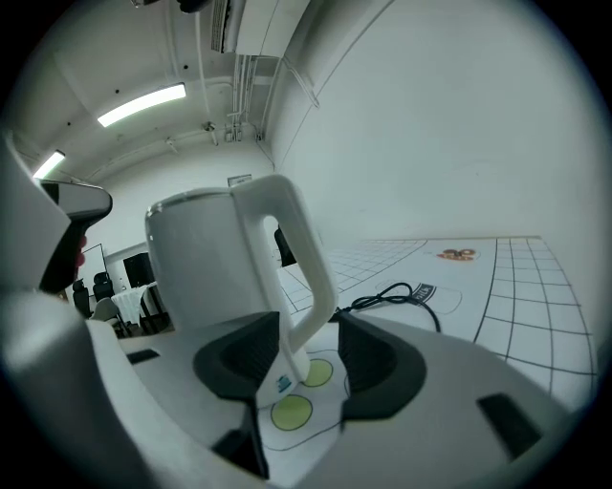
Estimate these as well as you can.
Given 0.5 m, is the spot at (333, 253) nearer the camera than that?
no
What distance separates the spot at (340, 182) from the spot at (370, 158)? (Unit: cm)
34.2 cm
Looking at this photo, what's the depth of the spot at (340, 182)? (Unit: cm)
110.4 cm
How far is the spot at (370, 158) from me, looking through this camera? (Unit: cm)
78.8 cm
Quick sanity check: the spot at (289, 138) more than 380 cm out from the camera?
no
